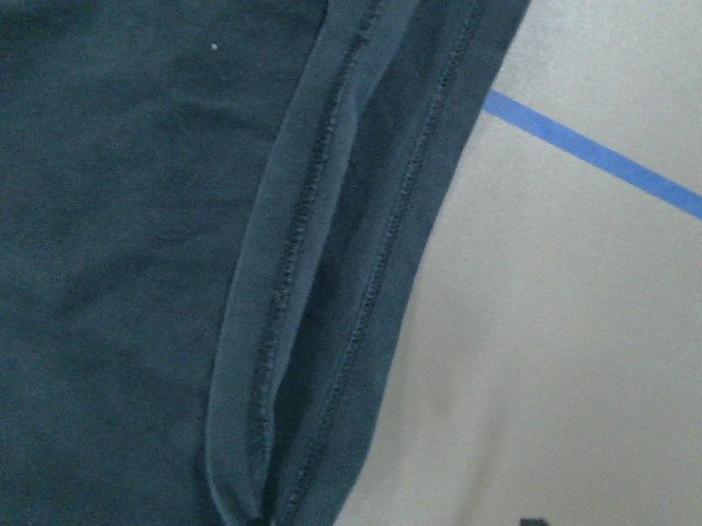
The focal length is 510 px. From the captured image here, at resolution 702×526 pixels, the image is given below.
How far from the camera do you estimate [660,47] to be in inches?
9.17

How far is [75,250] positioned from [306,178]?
0.280 ft

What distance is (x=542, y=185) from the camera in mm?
218

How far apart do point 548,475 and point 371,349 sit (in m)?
0.095

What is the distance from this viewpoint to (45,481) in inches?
6.79

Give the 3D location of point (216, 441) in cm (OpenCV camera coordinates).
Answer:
(-4.8, 6.4, 17.9)

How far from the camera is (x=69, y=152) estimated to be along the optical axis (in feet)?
0.586

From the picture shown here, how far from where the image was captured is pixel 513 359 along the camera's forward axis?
0.211 metres

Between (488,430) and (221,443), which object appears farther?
(488,430)

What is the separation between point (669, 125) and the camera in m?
0.231

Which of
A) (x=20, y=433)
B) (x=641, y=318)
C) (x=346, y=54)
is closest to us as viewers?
(x=20, y=433)

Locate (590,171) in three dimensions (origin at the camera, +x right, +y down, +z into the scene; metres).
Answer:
(0.104, -0.039, 0.222)

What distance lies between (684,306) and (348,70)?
0.181 metres

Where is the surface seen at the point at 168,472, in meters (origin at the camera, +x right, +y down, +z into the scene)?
(-0.065, 0.075, 0.179)

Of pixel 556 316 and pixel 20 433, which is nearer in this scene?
pixel 20 433

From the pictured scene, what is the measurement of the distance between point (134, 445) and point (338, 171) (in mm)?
123

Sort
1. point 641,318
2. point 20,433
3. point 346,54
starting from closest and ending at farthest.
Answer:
point 20,433
point 346,54
point 641,318

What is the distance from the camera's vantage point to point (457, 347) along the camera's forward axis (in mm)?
207

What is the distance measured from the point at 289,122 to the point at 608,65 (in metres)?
0.147

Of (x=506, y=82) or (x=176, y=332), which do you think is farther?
(x=506, y=82)

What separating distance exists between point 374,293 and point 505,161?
8.1cm

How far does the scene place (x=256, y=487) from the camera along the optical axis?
18.1 centimetres

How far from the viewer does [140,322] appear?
180 millimetres
